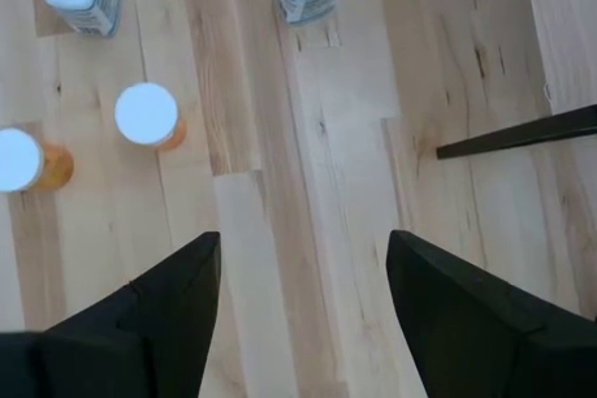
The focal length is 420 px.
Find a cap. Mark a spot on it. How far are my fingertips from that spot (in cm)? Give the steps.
Where the fingertips would meet: at (307, 251), depth ≈ 10.9 cm
Cap: at (11, 155), depth ≈ 29.8 cm
Ahead = object depth - fingertip depth = 29.8 - 10.9 = 18.9 cm
Right of the fingertips ≈ -19.3 cm
Down from the fingertips ≈ -3.6 cm
Distance = √(ahead² + right² + down²) = √(18.9² + (-19.3)² + (-3.6)²) = 27.3 cm
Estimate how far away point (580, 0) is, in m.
0.236
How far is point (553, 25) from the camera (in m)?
0.235
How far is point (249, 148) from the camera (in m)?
0.372
